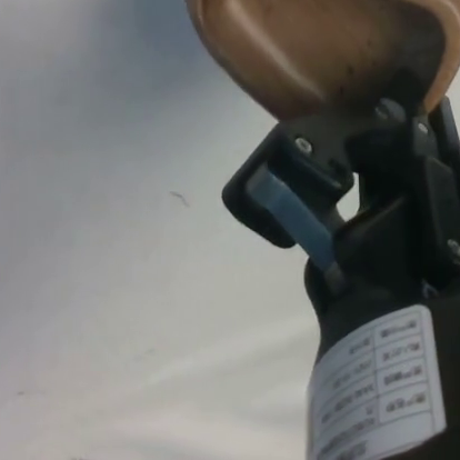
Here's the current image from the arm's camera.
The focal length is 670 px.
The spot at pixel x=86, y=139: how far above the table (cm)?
roughly 0.0 cm
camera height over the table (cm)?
roughly 27.1 cm
